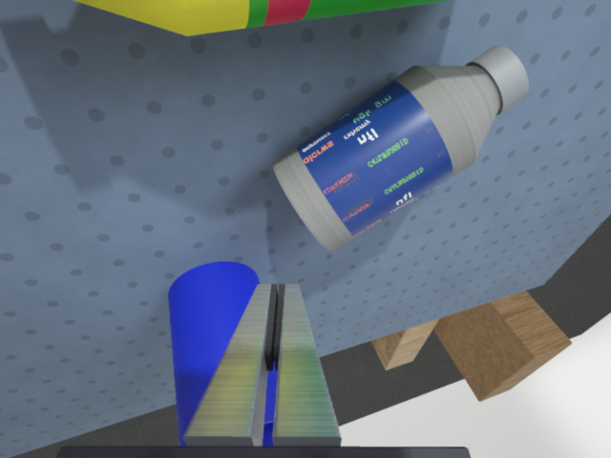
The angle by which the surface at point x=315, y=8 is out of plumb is 42°.
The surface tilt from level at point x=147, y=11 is 50°.
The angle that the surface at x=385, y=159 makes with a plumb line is 49°.
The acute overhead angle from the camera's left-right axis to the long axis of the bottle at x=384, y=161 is 29°.
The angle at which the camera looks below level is 40°.
